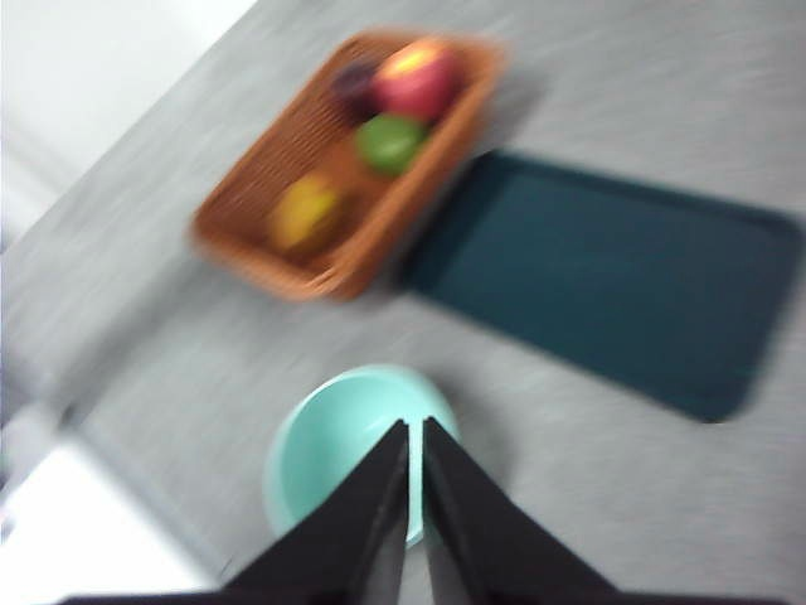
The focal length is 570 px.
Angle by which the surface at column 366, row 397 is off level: 66°
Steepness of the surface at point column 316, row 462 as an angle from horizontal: 62°
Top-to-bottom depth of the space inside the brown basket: 5.9 cm
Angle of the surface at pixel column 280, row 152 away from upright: 18°
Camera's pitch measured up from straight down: 38°
